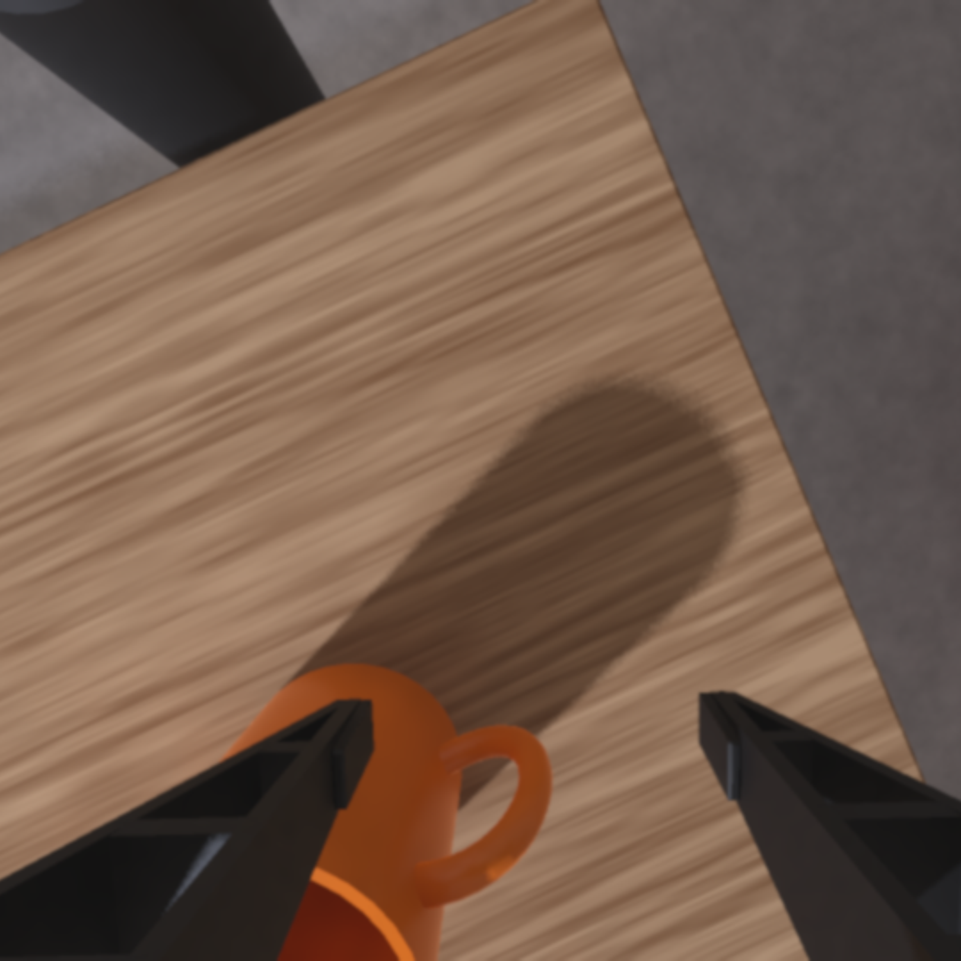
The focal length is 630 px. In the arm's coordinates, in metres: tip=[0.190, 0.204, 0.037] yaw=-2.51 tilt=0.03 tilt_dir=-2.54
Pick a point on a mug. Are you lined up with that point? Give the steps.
Mug: pixel (403, 819)
Spot straight below the gripper: (523, 571)
Gap right in the image ≈ -0.034 m
Gap up in the image ≈ -0.048 m
Image right, in the arm's axes = (cos(yaw), sin(yaw)) = (cos(-2.51), sin(-2.51)) = (-0.807, -0.590)
Image up, in the arm's axes = (-sin(yaw), cos(yaw)) = (0.590, -0.807)
Move = gap right × image right + gap up × image up = -0.034 × (-0.807, -0.590) + (-0.048) × (0.590, -0.807) = (-0.001, 0.059) m
New position = tip + move = (0.190, 0.204) + (-0.001, 0.059) = (0.189, 0.263) m
Distance to move = √((-0.001)² + 0.059²) = 0.059 m
Lined up (within 0.02 m)? 0.059 ≥ 0.02, so no
